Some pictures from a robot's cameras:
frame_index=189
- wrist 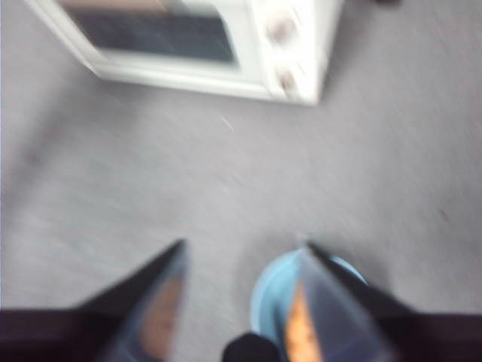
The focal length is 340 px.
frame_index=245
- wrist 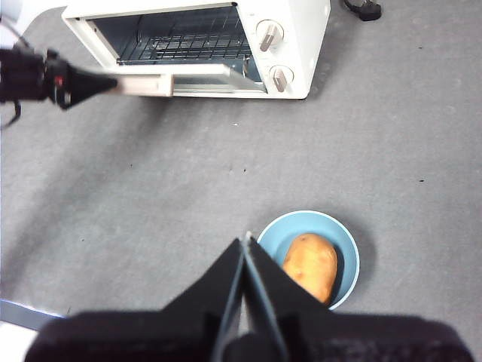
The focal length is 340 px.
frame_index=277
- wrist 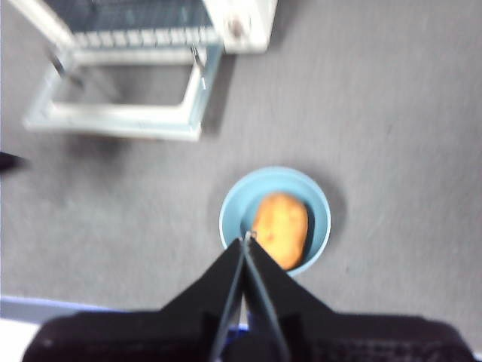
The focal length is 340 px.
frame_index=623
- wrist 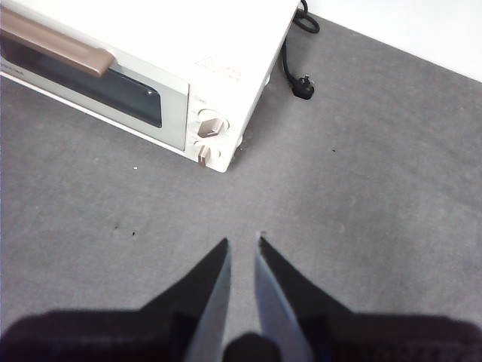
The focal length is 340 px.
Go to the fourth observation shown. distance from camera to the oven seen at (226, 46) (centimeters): 34.8
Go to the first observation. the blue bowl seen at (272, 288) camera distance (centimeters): 36.3
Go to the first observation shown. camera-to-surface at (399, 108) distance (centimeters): 45.9
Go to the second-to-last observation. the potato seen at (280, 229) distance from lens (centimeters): 35.4
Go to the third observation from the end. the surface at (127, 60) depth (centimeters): 59.0
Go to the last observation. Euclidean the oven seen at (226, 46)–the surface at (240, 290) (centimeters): 30.9
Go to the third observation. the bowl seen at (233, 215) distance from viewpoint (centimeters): 39.6
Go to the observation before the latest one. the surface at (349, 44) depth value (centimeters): 48.7
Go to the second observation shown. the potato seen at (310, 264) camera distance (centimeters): 37.7
